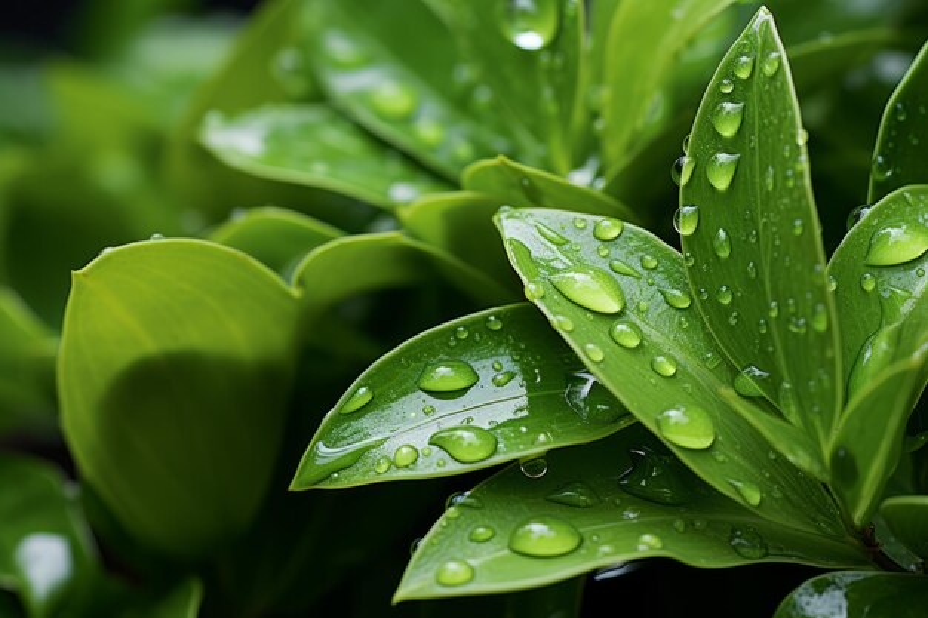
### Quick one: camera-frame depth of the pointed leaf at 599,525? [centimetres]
18.5 centimetres.

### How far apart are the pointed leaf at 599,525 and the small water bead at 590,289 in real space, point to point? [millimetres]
26 millimetres.

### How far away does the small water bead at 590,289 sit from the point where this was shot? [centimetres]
19.0 centimetres.

